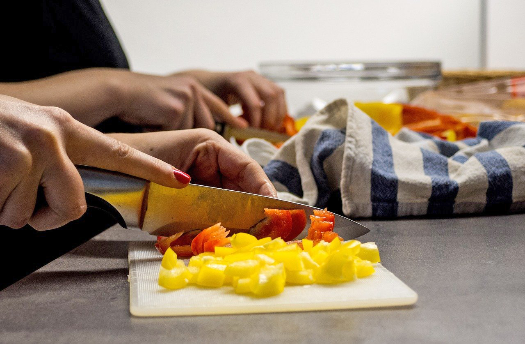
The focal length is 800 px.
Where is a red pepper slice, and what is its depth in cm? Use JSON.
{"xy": [273, 225], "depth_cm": 62.2}
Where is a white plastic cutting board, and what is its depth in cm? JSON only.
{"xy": [239, 304], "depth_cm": 50.4}
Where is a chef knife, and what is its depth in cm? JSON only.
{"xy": [186, 206], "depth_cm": 62.1}
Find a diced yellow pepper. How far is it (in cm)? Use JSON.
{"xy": [269, 280], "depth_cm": 51.1}
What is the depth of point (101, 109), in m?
0.851
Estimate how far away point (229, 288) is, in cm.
52.9
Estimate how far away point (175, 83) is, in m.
0.919
